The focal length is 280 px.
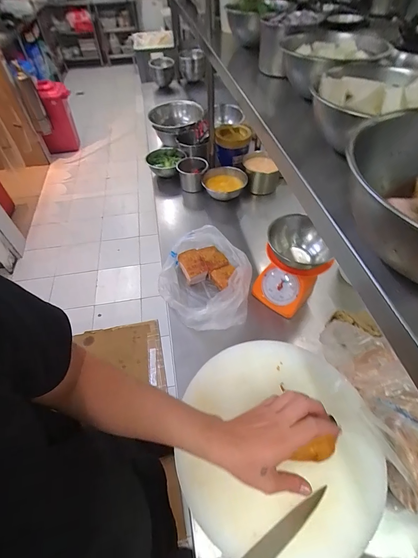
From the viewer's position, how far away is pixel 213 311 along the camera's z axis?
2.193 ft

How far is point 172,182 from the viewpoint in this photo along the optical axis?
1237mm

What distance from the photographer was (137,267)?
2.110 meters

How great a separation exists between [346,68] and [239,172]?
0.757 meters

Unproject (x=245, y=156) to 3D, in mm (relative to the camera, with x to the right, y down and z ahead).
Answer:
(147, -490, 1124)

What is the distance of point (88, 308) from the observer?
1876 mm

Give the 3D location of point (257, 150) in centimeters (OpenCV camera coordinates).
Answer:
(19.4, -51.8, 113.1)

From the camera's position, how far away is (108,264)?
214.6 centimetres

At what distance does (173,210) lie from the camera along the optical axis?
114.5 cm

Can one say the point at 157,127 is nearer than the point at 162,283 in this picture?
No

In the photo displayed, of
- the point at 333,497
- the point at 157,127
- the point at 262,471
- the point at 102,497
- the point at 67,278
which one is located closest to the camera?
the point at 102,497

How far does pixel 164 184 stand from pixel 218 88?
107.0cm

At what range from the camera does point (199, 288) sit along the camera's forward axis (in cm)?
84.6

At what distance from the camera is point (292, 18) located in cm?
52.8

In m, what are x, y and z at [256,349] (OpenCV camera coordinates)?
(0.101, 0.151, 0.595)

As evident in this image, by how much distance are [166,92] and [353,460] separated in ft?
7.257

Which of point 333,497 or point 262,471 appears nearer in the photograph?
point 262,471

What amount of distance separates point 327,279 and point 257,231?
30.4 cm

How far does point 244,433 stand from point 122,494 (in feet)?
0.546

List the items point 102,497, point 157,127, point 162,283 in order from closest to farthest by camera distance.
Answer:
point 102,497 < point 162,283 < point 157,127

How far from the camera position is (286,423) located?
0.390 metres

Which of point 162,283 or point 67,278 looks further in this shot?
point 67,278

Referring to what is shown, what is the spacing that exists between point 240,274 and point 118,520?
55.1 cm
